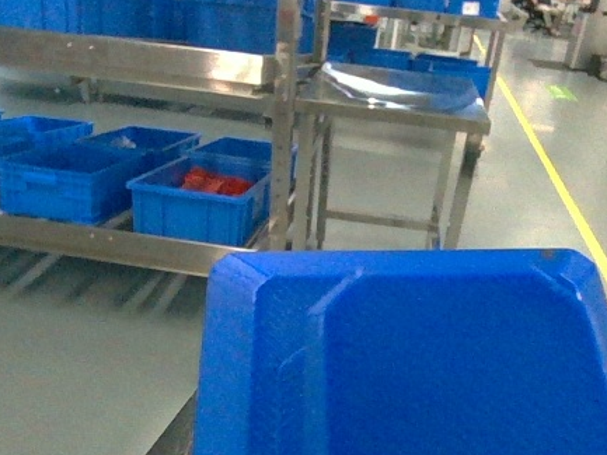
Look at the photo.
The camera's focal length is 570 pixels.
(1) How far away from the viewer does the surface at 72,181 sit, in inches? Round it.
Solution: 69 inches
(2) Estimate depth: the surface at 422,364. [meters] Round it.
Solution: 0.06 meters
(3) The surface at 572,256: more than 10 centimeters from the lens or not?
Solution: nope
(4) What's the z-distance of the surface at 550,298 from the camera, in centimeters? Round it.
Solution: 6 centimeters
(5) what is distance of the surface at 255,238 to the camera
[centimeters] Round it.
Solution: 177 centimeters
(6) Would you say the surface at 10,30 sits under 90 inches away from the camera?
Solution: yep
